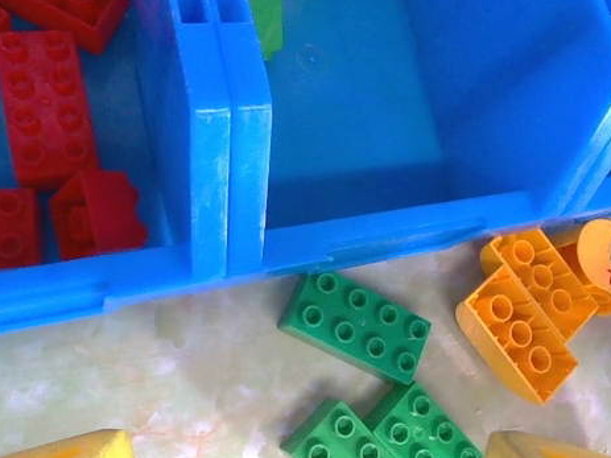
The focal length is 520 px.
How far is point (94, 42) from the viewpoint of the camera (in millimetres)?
231

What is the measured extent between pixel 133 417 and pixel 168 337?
0.036m

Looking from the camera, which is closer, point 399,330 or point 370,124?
point 399,330

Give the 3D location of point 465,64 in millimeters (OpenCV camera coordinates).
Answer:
(80, -82, 264)

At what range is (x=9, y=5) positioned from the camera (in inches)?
8.77

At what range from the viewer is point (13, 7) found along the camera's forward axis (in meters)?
0.223

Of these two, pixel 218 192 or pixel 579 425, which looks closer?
pixel 218 192

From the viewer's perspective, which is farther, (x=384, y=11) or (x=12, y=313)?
(x=384, y=11)

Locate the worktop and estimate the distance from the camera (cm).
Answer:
(184, 382), 22.1 cm

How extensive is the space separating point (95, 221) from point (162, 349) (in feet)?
0.215

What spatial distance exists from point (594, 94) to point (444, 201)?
9.7 cm

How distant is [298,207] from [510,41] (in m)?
0.120

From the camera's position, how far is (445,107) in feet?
0.925

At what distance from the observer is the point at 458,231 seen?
224 millimetres

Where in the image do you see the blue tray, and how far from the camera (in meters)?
[217,143], 0.143 meters

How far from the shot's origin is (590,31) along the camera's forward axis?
19.6 centimetres

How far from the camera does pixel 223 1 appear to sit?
0.145 meters

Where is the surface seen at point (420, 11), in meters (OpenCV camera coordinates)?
(0.063, -0.119, 0.291)

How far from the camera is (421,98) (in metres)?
0.293
